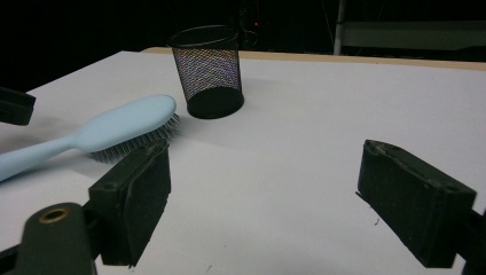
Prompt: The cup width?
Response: 7.4 centimetres

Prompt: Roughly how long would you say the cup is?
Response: 12.5 centimetres

